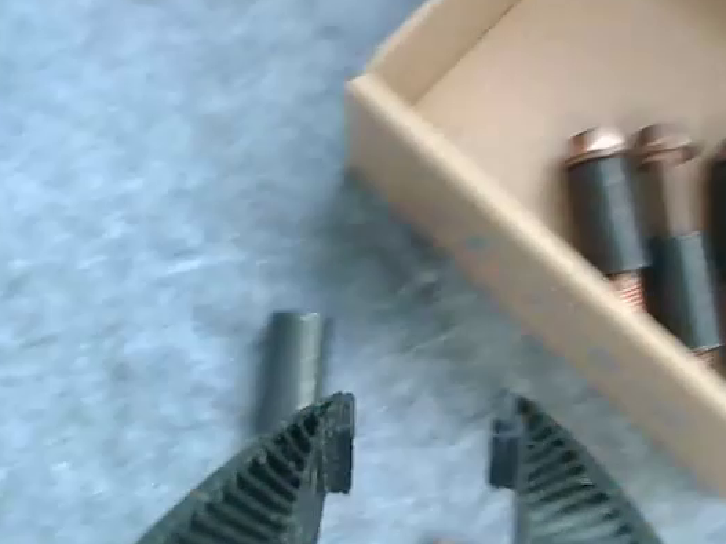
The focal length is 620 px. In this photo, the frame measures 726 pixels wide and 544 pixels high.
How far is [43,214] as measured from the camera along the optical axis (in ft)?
0.607

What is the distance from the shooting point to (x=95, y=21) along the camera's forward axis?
20.0 cm

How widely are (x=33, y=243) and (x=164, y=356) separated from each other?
4.9cm

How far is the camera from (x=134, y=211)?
0.186 metres

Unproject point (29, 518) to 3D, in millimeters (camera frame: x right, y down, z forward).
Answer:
(-87, 65, 167)

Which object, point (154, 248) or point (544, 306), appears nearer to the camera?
point (544, 306)

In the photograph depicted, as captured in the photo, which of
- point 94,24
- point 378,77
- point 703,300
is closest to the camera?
point 378,77

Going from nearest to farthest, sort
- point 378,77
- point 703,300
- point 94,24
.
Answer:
point 378,77 < point 703,300 < point 94,24

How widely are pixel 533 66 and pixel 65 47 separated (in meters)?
0.146

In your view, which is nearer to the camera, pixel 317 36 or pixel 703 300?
pixel 703 300

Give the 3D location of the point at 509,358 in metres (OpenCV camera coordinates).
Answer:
(0.044, 0.026, 0.183)

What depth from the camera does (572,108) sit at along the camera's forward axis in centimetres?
20.1

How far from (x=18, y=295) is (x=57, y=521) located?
6.2 cm

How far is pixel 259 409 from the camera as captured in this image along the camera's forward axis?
0.551 ft

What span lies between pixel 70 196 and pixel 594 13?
176mm

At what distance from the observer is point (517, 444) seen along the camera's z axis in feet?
0.337

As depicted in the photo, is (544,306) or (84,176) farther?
(84,176)

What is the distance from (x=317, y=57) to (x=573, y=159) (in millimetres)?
86

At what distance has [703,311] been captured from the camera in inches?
6.70

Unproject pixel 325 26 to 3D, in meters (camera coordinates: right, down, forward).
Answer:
(-0.012, -0.079, 0.204)

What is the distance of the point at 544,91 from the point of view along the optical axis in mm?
201

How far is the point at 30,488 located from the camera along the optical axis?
0.553 ft

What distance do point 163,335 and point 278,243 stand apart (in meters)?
0.042
